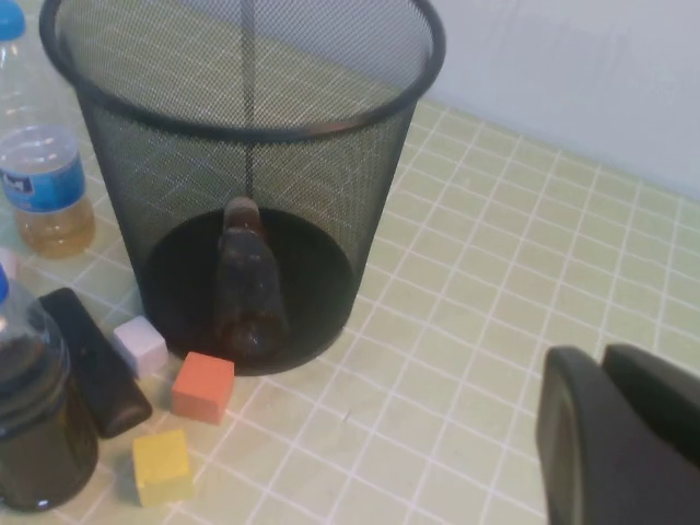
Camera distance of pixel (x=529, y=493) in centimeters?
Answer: The distance between the lens and pixel (x=529, y=493) is 47.0 cm.
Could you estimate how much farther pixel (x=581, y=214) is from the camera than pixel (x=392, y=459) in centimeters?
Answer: Pixel (x=581, y=214) is more remote from the camera than pixel (x=392, y=459) by 22.4 cm.
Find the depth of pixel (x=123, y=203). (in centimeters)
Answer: From the lens, pixel (x=123, y=203) is about 39.0 cm away.
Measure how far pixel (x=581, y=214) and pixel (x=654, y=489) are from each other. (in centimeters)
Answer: Pixel (x=581, y=214) and pixel (x=654, y=489) sit about 66.8 cm from each other.
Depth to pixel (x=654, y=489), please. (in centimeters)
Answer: Along the camera's viewing axis, pixel (x=654, y=489) is 7.1 cm out.
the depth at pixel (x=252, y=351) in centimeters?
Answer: The distance from the camera to pixel (x=252, y=351) is 47.7 cm.
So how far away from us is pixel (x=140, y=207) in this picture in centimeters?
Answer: The camera sees pixel (x=140, y=207) at a depth of 38.4 cm.
